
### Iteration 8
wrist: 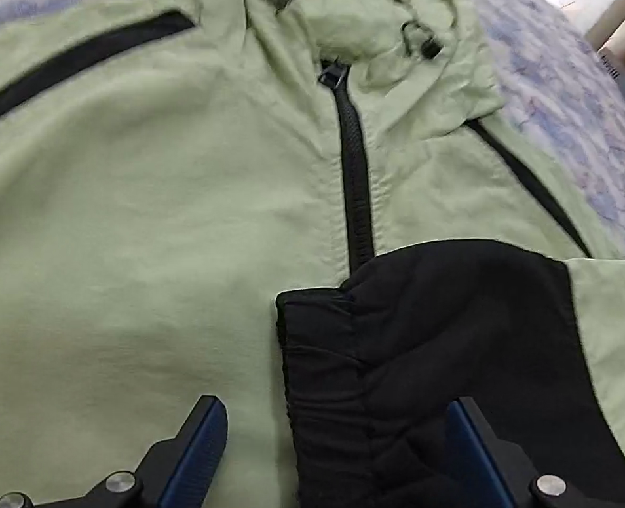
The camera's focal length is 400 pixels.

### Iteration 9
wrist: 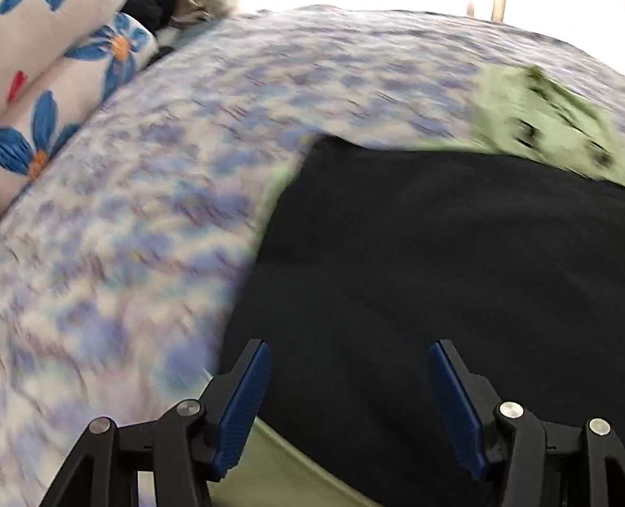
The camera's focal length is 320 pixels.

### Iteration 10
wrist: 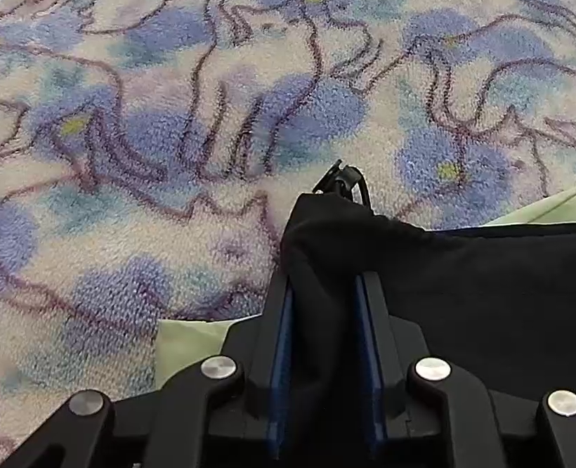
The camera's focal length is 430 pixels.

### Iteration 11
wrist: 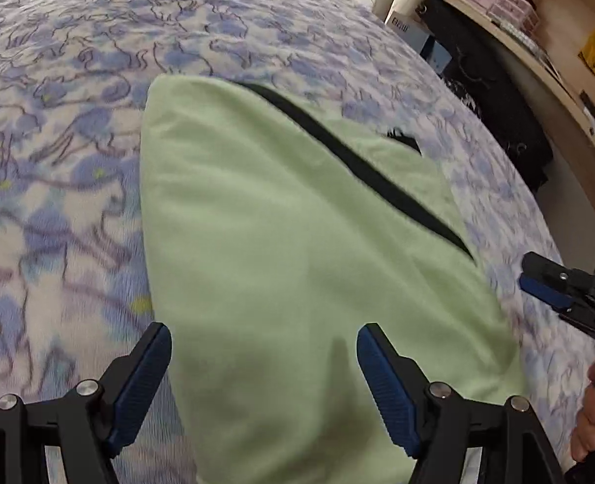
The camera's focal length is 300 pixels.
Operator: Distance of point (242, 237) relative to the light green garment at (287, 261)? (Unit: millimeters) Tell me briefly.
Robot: They're about 25mm apart.
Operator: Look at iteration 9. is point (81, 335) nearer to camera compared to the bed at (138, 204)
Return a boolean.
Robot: True
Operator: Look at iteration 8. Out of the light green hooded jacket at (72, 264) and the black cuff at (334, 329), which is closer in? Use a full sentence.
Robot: It looks like the light green hooded jacket is nearer.
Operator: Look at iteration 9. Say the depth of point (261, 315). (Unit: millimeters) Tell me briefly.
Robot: 176mm, roughly.
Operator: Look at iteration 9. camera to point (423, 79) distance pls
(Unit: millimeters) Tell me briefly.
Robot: The depth is 398mm.
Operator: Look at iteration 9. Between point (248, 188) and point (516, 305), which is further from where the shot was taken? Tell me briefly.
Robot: Farther: point (248, 188)
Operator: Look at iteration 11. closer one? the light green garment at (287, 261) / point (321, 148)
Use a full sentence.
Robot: The light green garment at (287, 261) is closer to the camera.
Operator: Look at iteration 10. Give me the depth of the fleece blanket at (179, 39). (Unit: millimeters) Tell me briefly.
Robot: About 183mm.
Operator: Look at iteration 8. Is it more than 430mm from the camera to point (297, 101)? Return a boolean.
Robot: False
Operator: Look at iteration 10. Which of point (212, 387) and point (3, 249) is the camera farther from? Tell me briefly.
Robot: Point (3, 249), I'd say.
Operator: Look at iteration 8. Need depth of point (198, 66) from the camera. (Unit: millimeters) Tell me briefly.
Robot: Maybe 166mm.
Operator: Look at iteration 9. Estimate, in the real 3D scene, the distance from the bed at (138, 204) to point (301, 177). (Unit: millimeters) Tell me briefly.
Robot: About 168mm.
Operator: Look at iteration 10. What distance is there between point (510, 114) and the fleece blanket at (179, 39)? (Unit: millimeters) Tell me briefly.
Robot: Straight line: 154mm.
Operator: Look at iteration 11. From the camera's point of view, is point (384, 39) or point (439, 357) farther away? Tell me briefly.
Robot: Point (384, 39) sits farther back.
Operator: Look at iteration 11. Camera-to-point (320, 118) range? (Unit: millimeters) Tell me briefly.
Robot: Roughly 251mm.
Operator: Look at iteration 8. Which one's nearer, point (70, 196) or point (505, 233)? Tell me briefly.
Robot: Going with point (70, 196).
